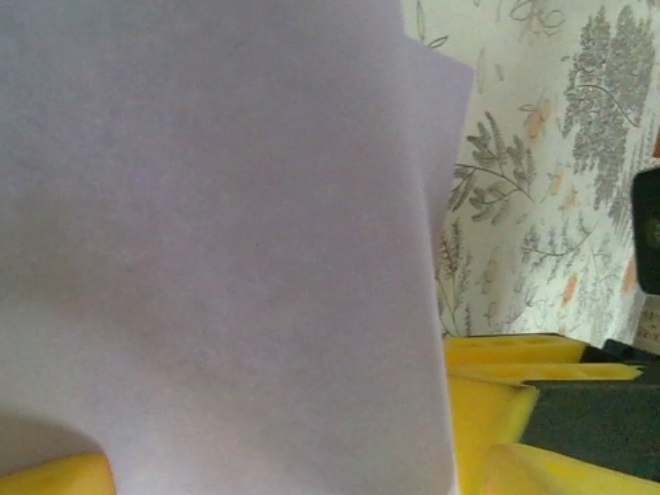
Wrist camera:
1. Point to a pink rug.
I can't find the pink rug in this picture.
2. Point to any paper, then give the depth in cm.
(x=191, y=231), 9.0 cm
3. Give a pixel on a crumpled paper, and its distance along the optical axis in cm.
This image doesn't seem to have a crumpled paper in it.
